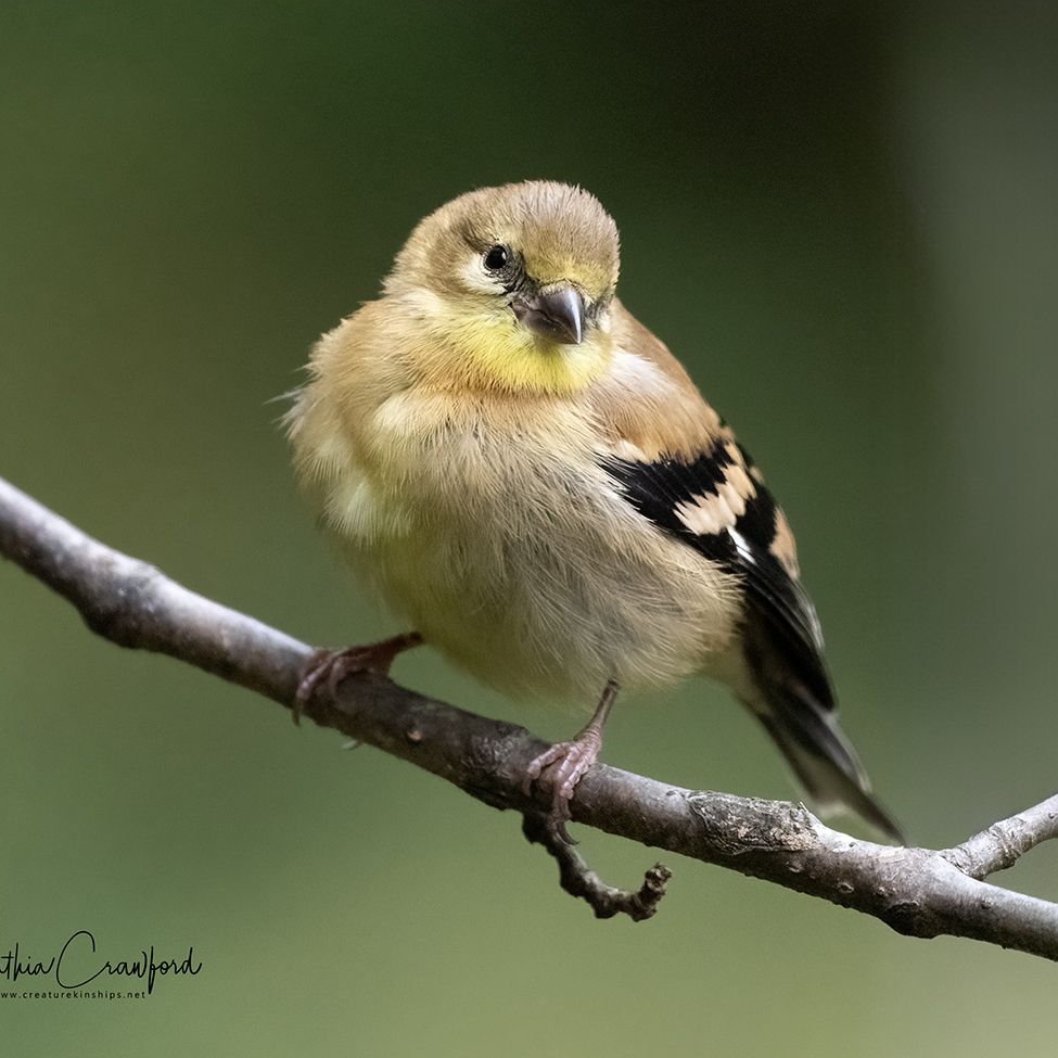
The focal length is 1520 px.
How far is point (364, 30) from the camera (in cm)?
23.0
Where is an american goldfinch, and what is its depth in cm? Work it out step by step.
Pixel: (558, 489)
Edges: (386, 281), (892, 838)
Size in pixels = √((892 − 386)² + (838 − 281)²) = 753 px
Real size ≈ 9.3 cm
Depth = focal length × real size ÷ size in pixels = 1520 × 9.3 ÷ 753 = 18.8 cm
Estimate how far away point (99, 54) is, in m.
0.233
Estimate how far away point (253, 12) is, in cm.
23.2
